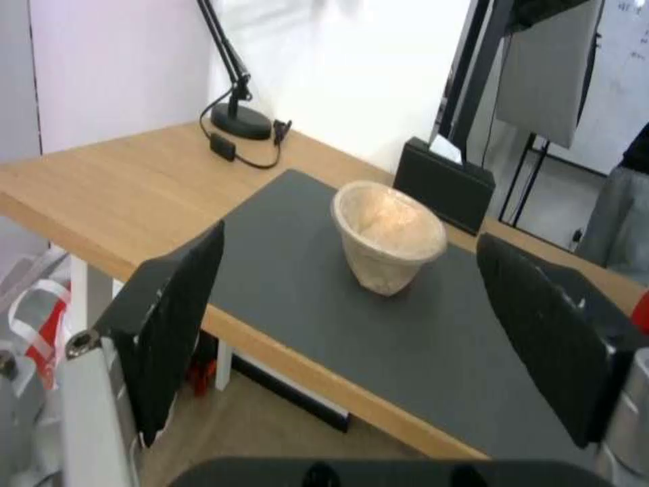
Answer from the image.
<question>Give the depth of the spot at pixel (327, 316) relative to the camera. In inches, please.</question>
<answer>~14.8 inches</answer>
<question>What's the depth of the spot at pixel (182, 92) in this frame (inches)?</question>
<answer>~39.5 inches</answer>
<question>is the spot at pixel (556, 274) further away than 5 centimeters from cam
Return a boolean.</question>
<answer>true</answer>
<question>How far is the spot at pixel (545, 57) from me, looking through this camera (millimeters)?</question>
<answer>~1638 millimeters</answer>
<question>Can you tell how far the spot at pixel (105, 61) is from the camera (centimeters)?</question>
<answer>~86.3 centimeters</answer>
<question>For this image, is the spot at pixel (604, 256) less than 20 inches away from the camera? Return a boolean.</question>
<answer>false</answer>
